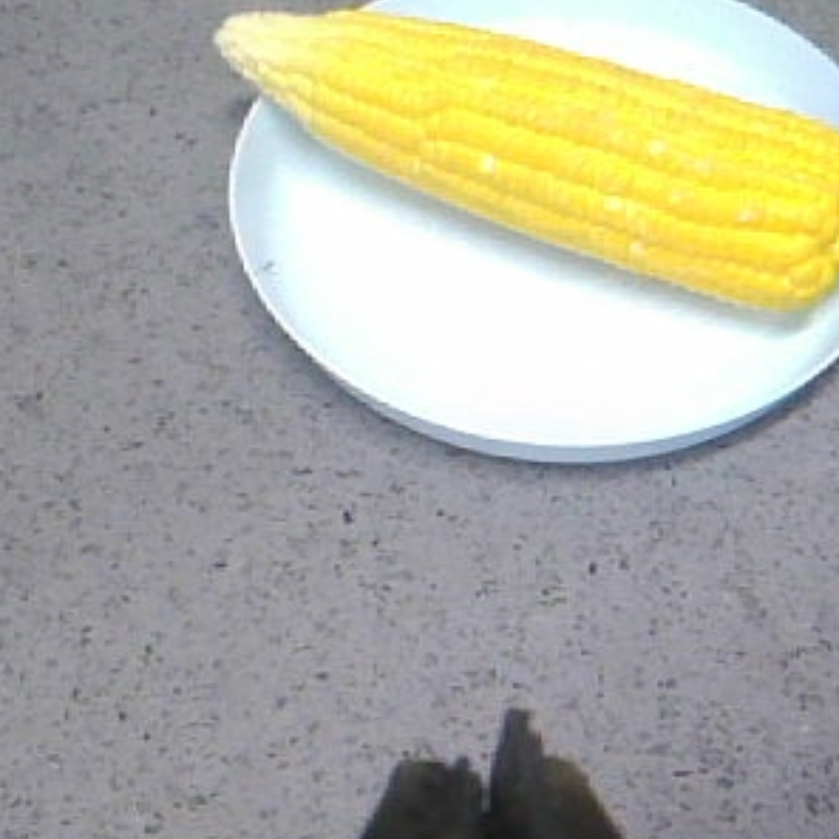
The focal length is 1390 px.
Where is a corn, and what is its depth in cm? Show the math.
Location: (727, 196)
Opposite edges: (517, 228), (565, 53)
Apparent size = sqrt((565 - 517)**2 + (228 - 53)**2) = 181 px
Real size ~ 4.6 cm
Depth = focal length * real size / apparent size = 1390 * 4.6 / 181 = 35.3 cm
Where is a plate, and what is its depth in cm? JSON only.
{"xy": [505, 344], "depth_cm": 36.8}
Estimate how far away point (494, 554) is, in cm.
33.7
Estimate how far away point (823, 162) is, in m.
0.348
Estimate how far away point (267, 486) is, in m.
0.347
